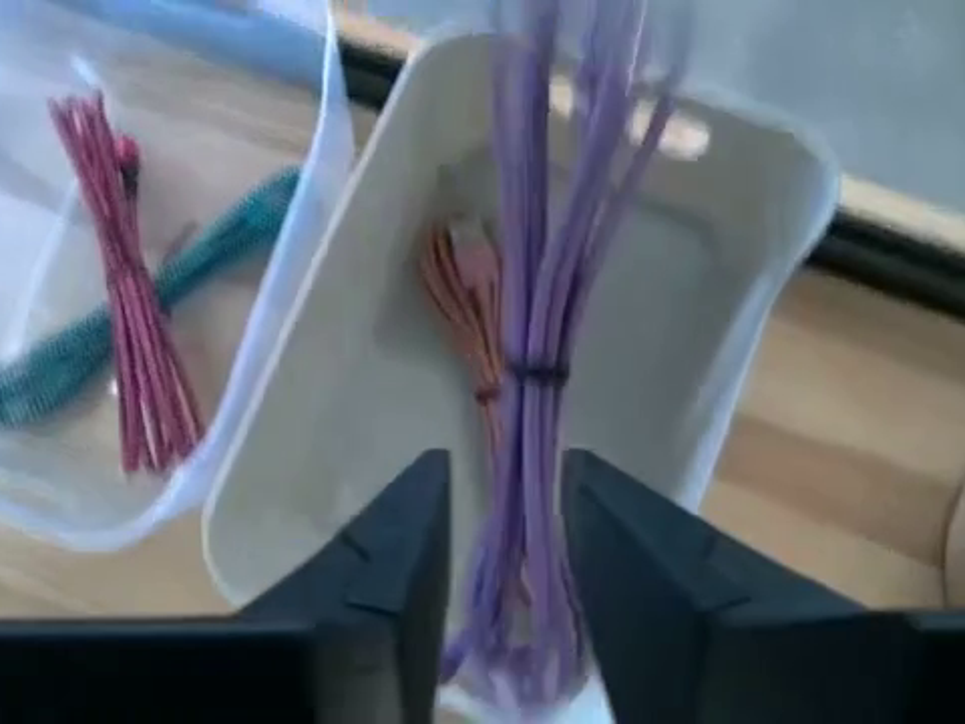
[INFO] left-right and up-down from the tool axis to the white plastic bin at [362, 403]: Left: 48 mm, down: 54 mm.
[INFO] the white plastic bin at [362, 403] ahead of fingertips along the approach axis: 149 mm.
